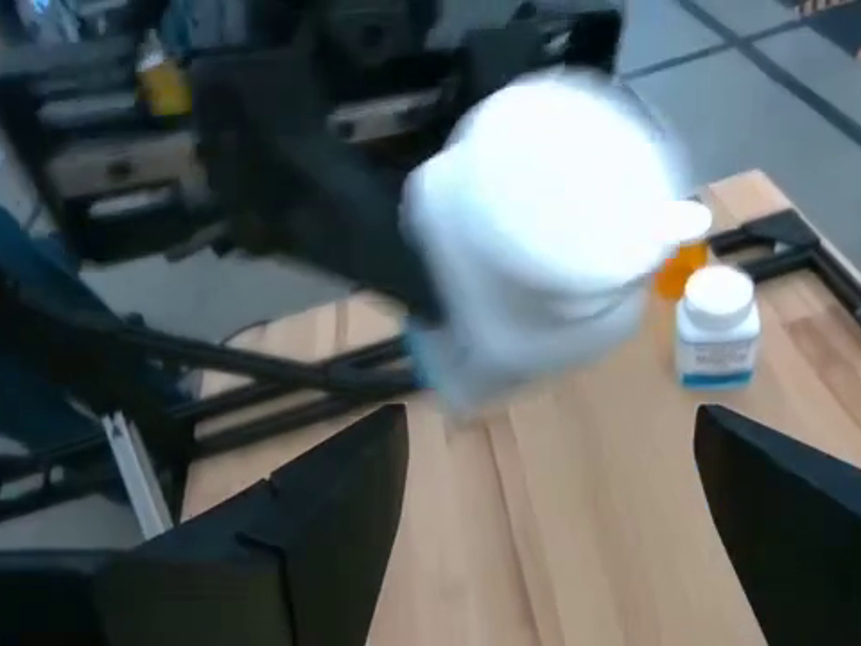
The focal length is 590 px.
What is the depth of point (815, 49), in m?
2.51
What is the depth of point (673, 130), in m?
2.34
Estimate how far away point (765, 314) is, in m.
0.61
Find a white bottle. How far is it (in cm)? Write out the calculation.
Position in the image: (716, 311)
Endpoints: (677, 327), (759, 327)
Apparent span = 759 − 677 = 82 px
Real span ≈ 4.9 cm
Distance = focal length × real span ÷ apparent span = 590 × 4.9 ÷ 82 = 35.3 cm
